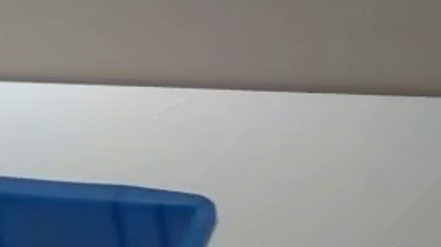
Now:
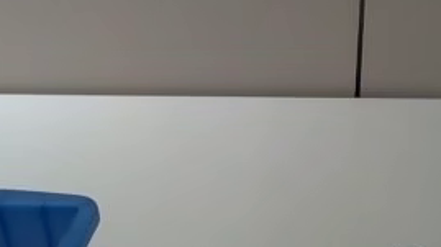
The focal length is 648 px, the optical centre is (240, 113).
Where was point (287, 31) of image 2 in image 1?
[395, 27]
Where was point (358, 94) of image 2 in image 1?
out of view
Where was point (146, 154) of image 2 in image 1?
[249, 151]
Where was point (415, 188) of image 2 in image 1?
out of view
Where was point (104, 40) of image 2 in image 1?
[204, 32]
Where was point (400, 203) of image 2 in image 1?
out of view
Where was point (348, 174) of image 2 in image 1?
out of view
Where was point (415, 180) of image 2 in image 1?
out of view
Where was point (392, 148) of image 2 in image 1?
out of view
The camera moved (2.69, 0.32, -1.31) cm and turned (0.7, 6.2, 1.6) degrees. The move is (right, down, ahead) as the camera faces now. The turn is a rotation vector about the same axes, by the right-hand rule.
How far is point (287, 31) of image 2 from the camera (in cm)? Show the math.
Match in image 1: (395, 27)
Lens distortion: small
Corrected for the turn = (395, 27) rotated by (-0.7, -6.2, -1.6) degrees = (320, 33)
Parallax in x = 320 − 287 = 33 px
Pixels from centre = 320 − 240 = 80 px
Depth = (focal length × move right − pixels from centre × move ahead) ÷ parallax = (648 × 2.69 − 80 × (-1.31)) ÷ 33 = (1743.12 − (-104.8)) ÷ 33 = 1847.92 ÷ 33 = 56.0 cm
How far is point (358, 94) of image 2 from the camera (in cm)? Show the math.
Match in image 1: out of view, so can't triangulate
Depth by eye ≈ 58.4 cm
